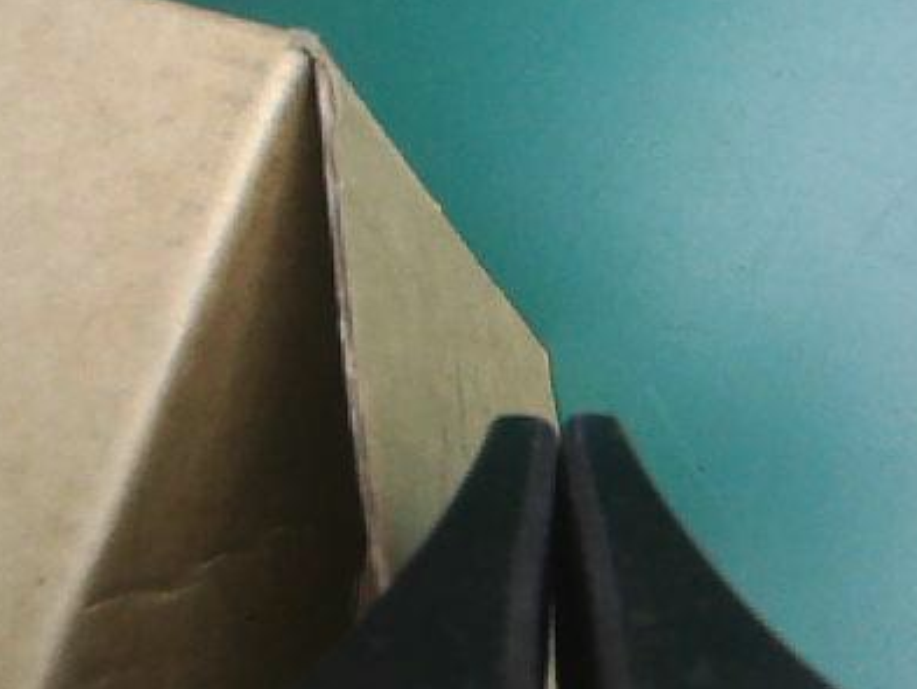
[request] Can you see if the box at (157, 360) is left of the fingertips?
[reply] yes
